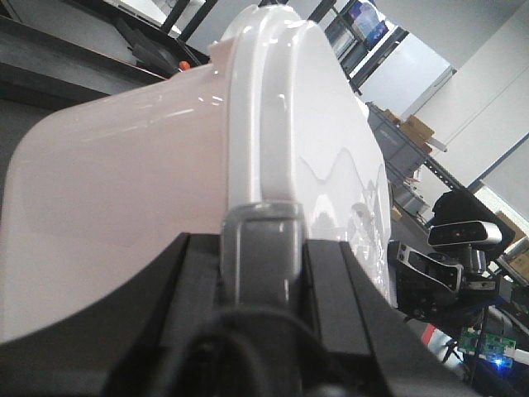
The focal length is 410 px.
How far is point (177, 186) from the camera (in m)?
0.147
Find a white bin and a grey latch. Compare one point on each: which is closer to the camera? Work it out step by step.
White bin: at (124, 182), depth: about 15.2 cm
Grey latch: at (260, 236), depth: about 9.7 cm
Depths: 9.7 < 15.2
Closer: grey latch
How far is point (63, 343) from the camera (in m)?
0.063
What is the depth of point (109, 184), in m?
0.153
